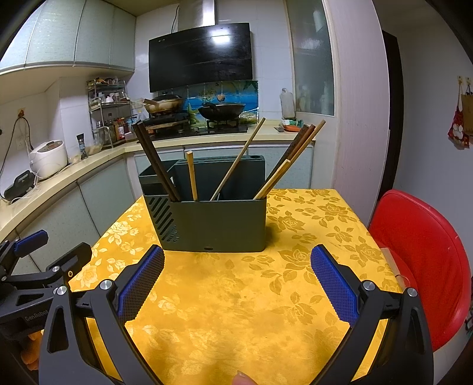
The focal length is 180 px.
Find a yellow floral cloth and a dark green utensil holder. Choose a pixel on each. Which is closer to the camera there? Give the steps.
Yellow floral cloth: pixel (217, 314), depth ~ 21.9 cm
Dark green utensil holder: pixel (229, 224), depth ~ 30.3 cm
Depths: 21.9 < 30.3
Answer: yellow floral cloth
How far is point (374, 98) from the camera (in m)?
0.552
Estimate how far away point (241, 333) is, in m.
0.192
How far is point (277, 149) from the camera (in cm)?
97.6
